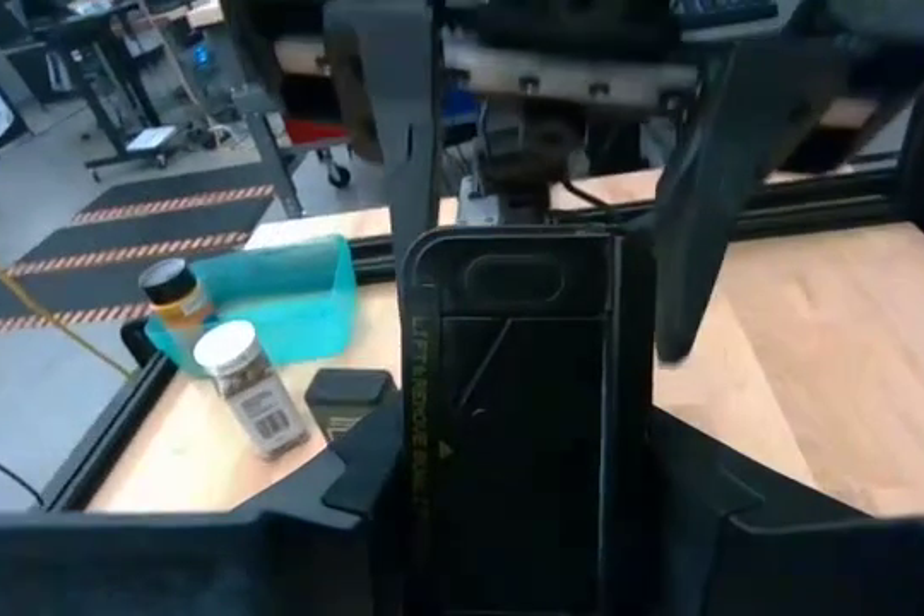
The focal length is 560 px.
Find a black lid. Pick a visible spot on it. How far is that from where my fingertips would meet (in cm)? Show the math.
Where the fingertips would meet: pixel (506, 410), depth: about 11.0 cm
Black lid: pixel (166, 281), depth: about 48.4 cm
Forward = object depth - fingertip depth = 48.4 - 11.0 = 37.4 cm
Right of the fingertips: about -26.2 cm
Down from the fingertips: about -4.7 cm
Distance = sqrt(forward^2 + right^2 + down^2) = sqrt(37.4^2 + (-26.2)^2 + (-4.7)^2) = 45.9 cm
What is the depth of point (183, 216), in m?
3.029
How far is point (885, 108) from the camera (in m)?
0.148
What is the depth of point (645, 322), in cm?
6.6
